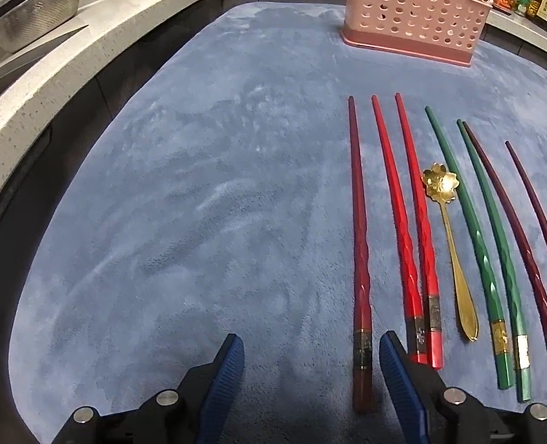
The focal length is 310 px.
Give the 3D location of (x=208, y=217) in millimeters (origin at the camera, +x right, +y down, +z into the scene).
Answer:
(-40, -3, 184)

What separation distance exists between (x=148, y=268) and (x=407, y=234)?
6.05 inches

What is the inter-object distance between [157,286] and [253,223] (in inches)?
2.62

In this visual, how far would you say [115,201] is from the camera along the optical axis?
20.0 cm

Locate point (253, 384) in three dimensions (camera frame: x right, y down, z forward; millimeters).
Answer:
(-11, 75, 128)

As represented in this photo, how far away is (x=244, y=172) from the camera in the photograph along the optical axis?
20.4 centimetres

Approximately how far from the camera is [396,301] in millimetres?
147

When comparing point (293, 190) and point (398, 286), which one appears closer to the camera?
point (398, 286)

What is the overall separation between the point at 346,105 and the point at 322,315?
18.6cm

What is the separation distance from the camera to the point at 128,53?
351 millimetres

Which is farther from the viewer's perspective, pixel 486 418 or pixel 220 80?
pixel 220 80

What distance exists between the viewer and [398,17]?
290mm

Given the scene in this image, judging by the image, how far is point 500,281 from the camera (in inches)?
5.86

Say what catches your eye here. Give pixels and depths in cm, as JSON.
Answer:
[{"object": "pink basket", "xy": [413, 12], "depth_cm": 27.8}, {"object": "gold spoon", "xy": [450, 239], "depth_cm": 16.6}, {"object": "blue mat", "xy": [190, 214], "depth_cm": 18.6}]

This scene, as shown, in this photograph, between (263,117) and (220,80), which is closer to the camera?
(263,117)

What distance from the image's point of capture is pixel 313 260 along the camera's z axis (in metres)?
0.164

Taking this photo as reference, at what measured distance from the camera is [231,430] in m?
0.115

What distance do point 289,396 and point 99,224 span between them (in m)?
0.165
